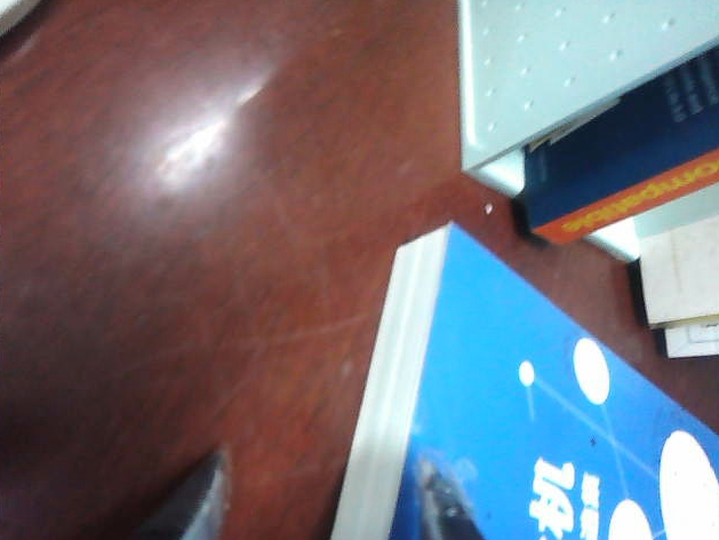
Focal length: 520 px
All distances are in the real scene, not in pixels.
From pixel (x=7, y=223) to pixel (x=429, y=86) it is 128 mm.
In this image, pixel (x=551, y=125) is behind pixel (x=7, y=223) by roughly 60 mm.
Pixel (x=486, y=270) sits 136 mm from the camera.
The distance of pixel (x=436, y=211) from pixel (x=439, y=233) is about 27 mm.
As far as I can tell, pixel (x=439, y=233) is 133 mm from the camera.
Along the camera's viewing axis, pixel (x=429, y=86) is 172 mm out.
